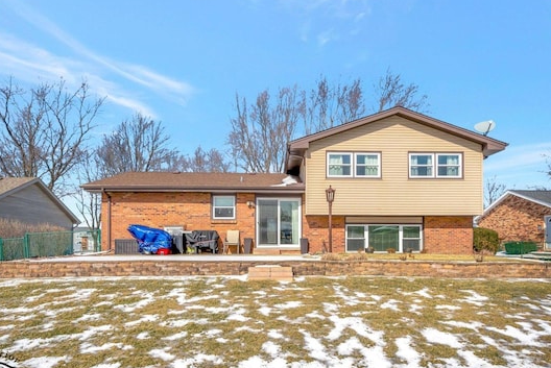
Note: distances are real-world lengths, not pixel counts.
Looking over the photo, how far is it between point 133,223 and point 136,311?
8549 millimetres

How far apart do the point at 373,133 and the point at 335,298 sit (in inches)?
345

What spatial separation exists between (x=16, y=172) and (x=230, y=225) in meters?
25.1

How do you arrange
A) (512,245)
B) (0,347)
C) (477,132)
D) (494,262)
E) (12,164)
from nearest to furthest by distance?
(0,347), (494,262), (477,132), (512,245), (12,164)

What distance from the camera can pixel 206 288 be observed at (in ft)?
25.6

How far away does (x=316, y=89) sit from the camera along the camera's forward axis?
96.7 ft

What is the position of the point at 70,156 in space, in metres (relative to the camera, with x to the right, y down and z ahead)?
(-18.48, -2.42, 31.21)

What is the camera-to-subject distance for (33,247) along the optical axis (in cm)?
1345

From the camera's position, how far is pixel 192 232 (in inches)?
533

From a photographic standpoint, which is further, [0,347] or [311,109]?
[311,109]

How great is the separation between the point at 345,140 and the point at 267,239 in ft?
17.4

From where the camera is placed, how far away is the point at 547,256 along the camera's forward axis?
16.3 meters

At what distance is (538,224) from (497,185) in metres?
29.7

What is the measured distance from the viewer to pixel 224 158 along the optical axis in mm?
33348

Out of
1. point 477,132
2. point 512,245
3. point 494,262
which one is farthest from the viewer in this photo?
point 512,245

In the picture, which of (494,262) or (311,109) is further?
(311,109)

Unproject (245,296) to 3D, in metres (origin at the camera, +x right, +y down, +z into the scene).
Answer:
(-0.62, 2.38, 7.02)

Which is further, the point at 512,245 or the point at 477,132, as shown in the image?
the point at 512,245

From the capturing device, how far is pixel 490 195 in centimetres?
4807

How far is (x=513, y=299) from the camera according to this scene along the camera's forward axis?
22.4 feet

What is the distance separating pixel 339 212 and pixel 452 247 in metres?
5.08

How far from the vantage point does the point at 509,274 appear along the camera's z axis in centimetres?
924

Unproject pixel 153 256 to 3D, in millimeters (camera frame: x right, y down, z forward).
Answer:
(-3991, 2414, 11149)
